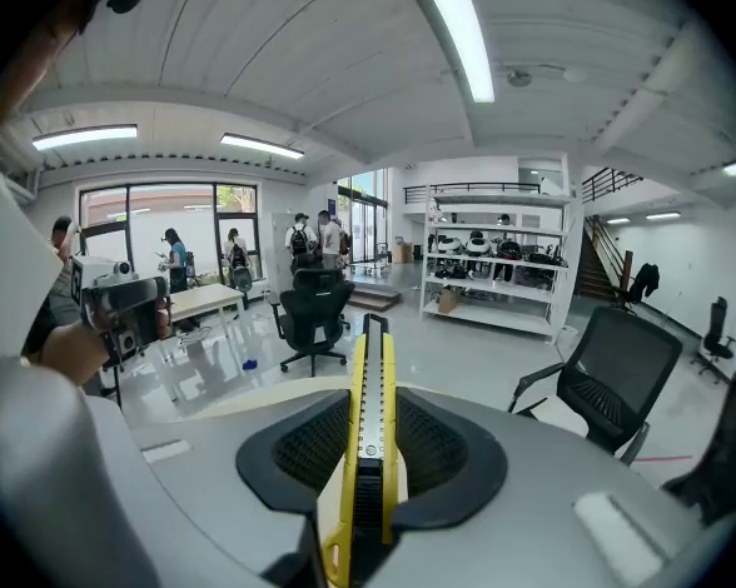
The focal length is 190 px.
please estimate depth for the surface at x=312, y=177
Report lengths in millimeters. 4181 mm
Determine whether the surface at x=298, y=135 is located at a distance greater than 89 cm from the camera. yes
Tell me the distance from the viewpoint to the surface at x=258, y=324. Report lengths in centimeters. 278.1 cm
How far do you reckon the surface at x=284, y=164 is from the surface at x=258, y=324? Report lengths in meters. 3.358 m
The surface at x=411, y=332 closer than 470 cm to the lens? yes
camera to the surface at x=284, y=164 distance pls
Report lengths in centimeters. 344.1 cm
